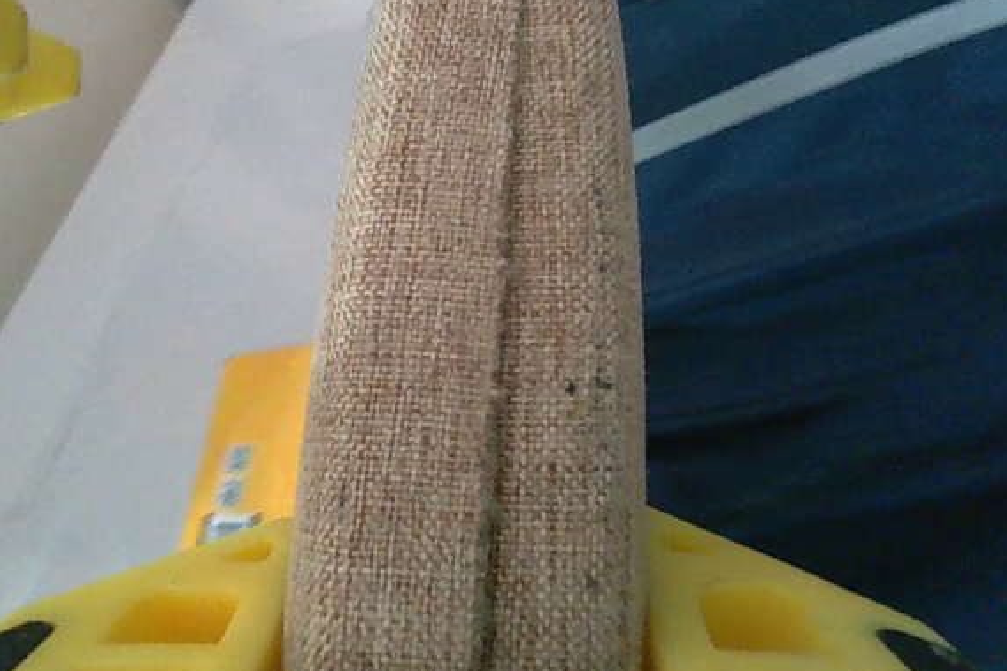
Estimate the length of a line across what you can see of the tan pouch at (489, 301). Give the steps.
Actual size ≈ 3.0 cm
Endpoints: (326, 299), (641, 304)
Size in the image = √((641 − 326)² + (304 − 299)²) = 315 px
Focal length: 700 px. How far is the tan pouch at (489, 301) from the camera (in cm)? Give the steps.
Depth = focal length × actual size ÷ size in the image = 700 × 3.0 ÷ 315 = 6.7 cm
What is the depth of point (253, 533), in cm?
8.3
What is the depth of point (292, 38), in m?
0.60
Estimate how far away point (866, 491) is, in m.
0.17
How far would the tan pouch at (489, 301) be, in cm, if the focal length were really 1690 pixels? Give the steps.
Depth = focal length × actual size ÷ size in the image = 1690 × 3.0 ÷ 315 = 16.1 cm
